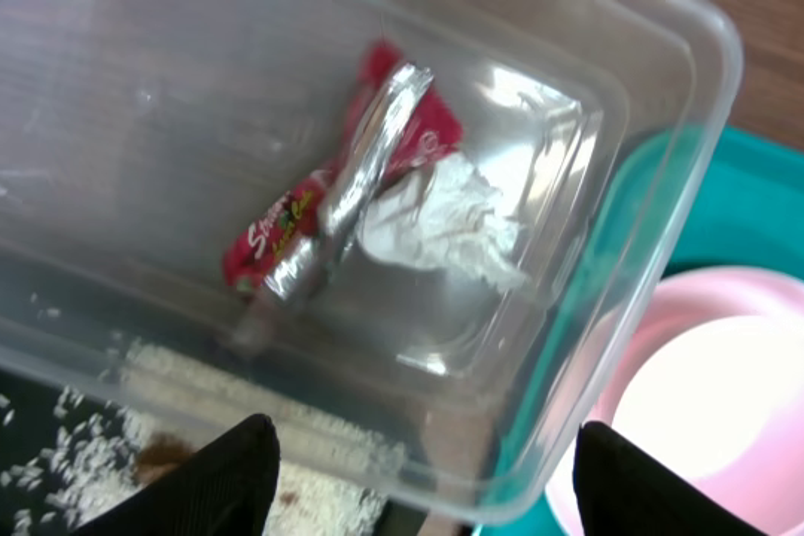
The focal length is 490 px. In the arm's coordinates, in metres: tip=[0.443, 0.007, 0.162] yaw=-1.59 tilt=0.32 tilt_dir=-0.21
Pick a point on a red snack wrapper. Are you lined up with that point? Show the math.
Red snack wrapper: pixel (432, 131)
Where the gripper would land: (407, 290)
Error right in the image ≈ 0.009 m
Error up in the image ≈ 0.076 m
Image right, in the arm's axes = (cos(yaw), sin(yaw)) = (cos(-1.59), sin(-1.59)) = (-0.019, -1.000)
Image up, in the arm's axes = (-sin(yaw), cos(yaw)) = (1.000, -0.019)
Move = error right × image right + error up × image up = 0.009 × (-0.019, -1.000) + 0.076 × (1.000, -0.019) = (0.076, -0.010) m
Goal = tip + move = (0.443, 0.007) + (0.076, -0.010) = (0.519, -0.003) m
Distance to move = √(0.076² + (-0.010)²) = 0.077 m
Lined up (within 0.02 m)? 0.077 ≥ 0.02, so no
